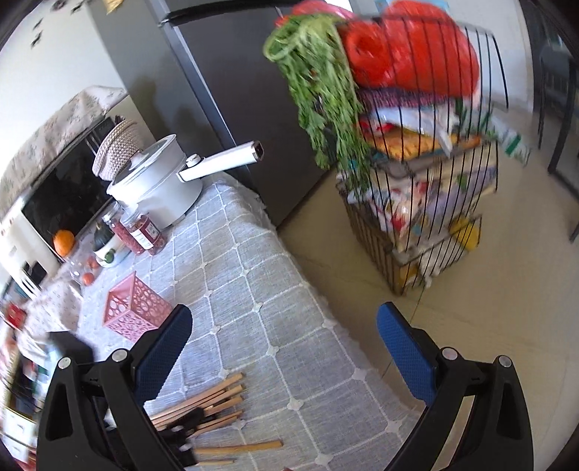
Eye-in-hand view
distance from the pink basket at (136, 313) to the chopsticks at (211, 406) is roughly 16.2 centimetres
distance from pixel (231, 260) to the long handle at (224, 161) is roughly 21.5 centimetres
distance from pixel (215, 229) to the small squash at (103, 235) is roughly 37.6 centimetres
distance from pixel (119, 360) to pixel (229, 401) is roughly 21.6 centimetres
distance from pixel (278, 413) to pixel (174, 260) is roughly 37.3 centimetres
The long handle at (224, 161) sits 45.8 centimetres from the camera.
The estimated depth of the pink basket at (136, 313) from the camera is 25.5 centimetres.
